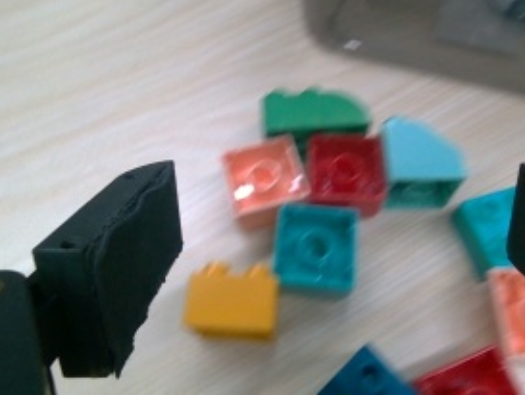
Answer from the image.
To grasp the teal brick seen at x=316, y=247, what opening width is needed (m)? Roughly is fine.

0.03 meters.

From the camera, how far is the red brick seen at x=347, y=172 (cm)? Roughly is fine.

19 centimeters.

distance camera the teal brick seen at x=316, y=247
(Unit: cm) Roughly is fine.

17 centimeters.

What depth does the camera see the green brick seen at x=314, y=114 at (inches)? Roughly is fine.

7 inches.

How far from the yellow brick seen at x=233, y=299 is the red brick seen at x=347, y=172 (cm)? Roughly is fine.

7 centimeters.

